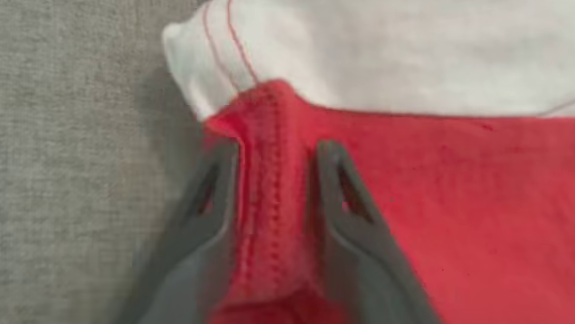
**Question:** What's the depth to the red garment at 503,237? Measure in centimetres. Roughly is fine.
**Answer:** 12 centimetres

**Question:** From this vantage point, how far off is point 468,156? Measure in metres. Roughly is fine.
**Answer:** 0.11 metres

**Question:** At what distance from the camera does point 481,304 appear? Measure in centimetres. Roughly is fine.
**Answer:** 11 centimetres

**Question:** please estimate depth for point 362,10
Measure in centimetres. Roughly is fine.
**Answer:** 11 centimetres

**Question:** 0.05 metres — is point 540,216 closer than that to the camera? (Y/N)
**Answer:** N

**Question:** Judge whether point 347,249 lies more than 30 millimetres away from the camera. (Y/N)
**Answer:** Y

